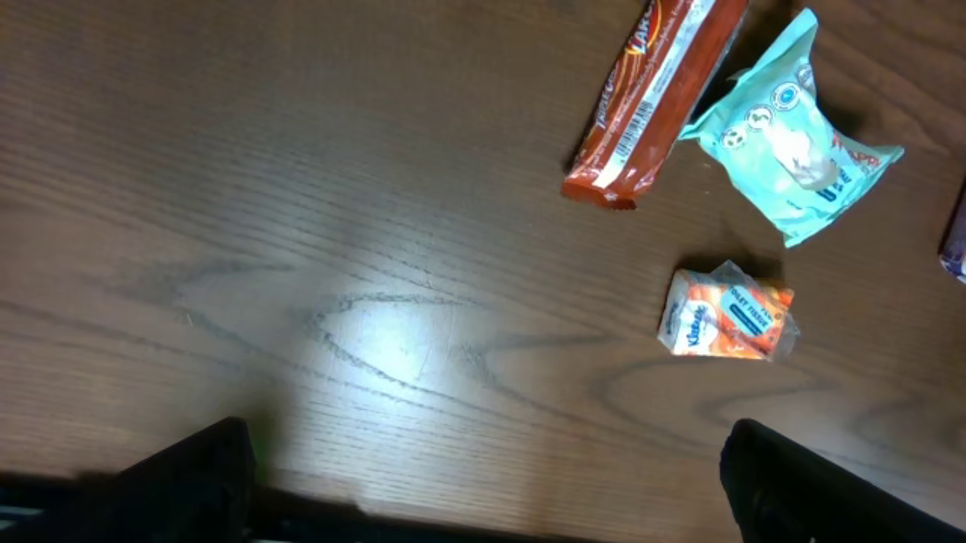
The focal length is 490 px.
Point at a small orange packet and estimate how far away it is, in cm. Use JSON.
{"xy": [726, 319], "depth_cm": 31.4}
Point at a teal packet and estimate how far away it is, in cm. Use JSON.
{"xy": [803, 171], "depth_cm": 26.8}
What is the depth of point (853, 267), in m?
0.347
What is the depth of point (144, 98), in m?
0.254
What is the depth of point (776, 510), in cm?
7.9
